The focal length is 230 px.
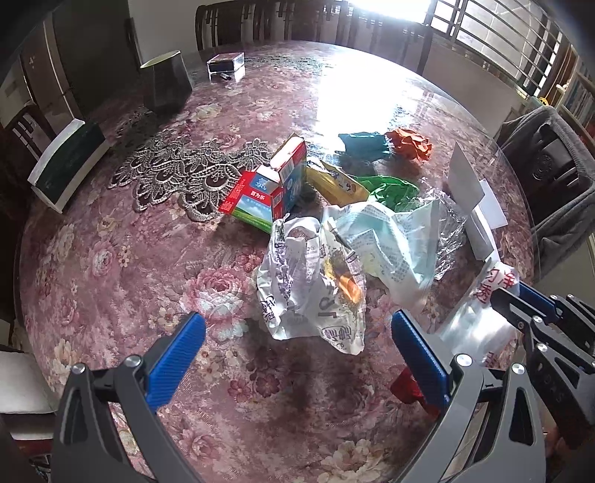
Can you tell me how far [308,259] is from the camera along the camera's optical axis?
0.164 metres

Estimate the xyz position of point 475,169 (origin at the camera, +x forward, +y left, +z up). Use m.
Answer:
(0.300, -0.318, 0.141)

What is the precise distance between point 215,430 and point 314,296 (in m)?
0.143

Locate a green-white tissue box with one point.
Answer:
(67,164)

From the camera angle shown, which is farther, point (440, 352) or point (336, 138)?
point (336, 138)

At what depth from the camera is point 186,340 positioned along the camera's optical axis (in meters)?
0.090

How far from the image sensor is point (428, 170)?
0.277 meters

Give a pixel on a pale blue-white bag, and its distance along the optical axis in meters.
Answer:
(394, 242), 0.144 meters

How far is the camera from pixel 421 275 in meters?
0.134

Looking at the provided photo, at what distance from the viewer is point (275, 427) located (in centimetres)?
14.1

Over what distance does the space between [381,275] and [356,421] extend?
12.5 cm

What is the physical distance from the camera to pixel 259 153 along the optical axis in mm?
266

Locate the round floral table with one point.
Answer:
[112, 260]

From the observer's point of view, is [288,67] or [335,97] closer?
[335,97]

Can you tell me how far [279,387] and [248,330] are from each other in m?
0.054

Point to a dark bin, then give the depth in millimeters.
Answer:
[166,86], 258 millimeters

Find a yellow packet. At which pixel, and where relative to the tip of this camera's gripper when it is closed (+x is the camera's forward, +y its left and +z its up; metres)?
[335, 182], offset (0.084, -0.036, 0.099)

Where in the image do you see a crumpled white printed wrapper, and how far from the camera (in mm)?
(312,286), 152 mm

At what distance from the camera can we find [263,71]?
406mm

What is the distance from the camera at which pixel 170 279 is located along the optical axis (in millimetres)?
189

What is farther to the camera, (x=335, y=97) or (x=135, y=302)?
(x=335, y=97)

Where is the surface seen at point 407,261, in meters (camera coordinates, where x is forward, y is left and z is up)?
(0.136, -0.071, -0.008)

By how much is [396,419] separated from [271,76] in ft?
1.944
